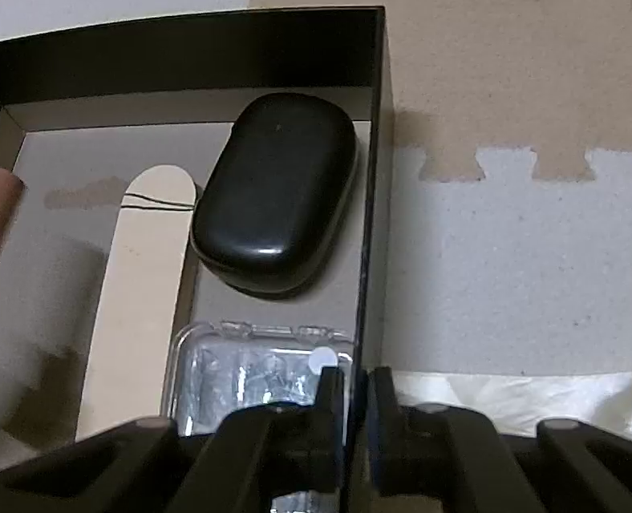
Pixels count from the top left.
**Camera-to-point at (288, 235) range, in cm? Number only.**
20.4

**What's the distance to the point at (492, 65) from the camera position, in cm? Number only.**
25.5

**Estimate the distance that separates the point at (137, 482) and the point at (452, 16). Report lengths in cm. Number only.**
26.4

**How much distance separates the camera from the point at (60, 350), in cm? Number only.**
23.3

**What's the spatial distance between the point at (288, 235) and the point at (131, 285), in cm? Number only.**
6.7

